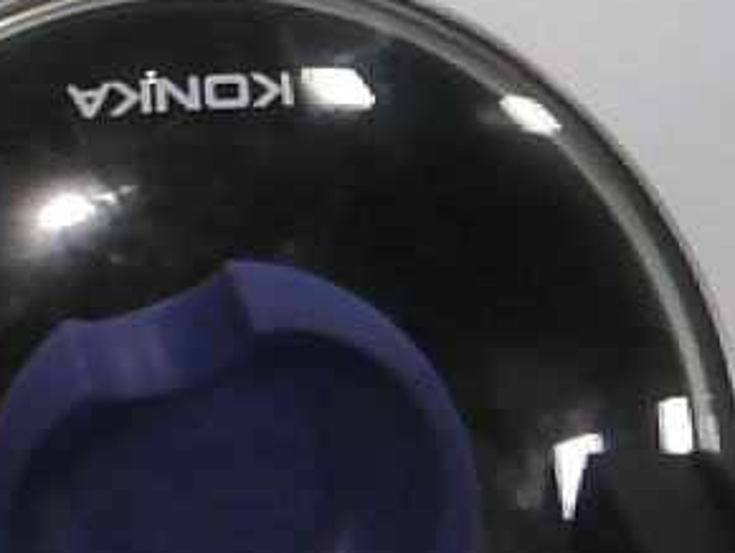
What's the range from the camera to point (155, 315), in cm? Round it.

It's about 15 cm away.

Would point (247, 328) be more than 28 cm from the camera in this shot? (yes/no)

No

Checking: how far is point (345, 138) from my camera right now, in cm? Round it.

19 cm.

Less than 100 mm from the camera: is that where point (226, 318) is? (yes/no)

No

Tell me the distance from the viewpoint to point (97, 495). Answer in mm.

Estimated at 144 mm.

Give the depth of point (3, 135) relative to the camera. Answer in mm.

180 mm or so.

